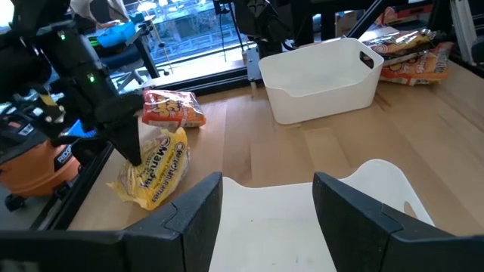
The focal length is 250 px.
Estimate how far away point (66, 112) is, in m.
0.313
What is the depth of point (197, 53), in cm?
308.8
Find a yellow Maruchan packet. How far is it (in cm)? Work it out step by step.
Position in the image: (147, 181)
Edges: (126, 200), (186, 137)
Span in pixels = √((186 − 126)² + (200 − 137)²) = 87 px
Actual span ≈ 12.8 cm
Distance = focal length × actual span / span in pixels = 250 × 12.8 / 87 = 36.8 cm
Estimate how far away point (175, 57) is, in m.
3.048
